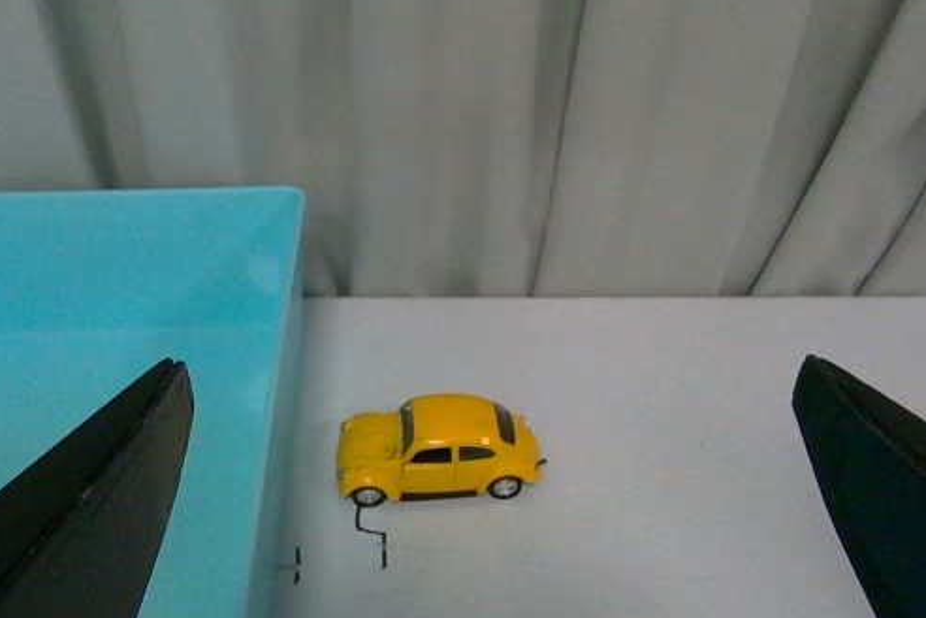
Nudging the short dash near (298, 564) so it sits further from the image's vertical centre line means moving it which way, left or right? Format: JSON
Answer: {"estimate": "left"}
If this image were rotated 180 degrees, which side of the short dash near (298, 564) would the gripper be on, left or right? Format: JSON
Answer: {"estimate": "left"}
